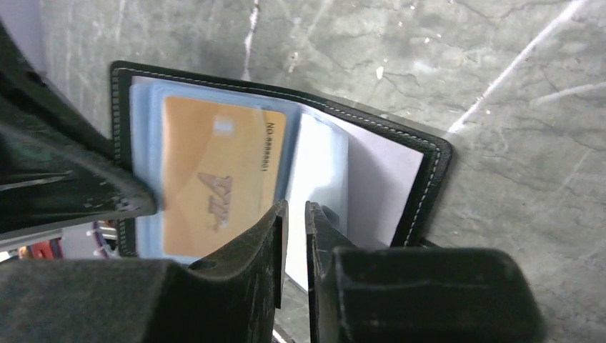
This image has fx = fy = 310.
Between the surface at (51, 77) and the surface at (383, 205), the greater distance from the camera belongs to the surface at (51, 77).
The surface at (544, 261) has a depth from the camera of 0.10 m.
Checking the surface at (547, 203) against the surface at (11, 130), the farther from the camera turns out to be the surface at (11, 130).
The front-to-back separation from the surface at (416, 212) back to the surface at (238, 33) is 0.06 m.
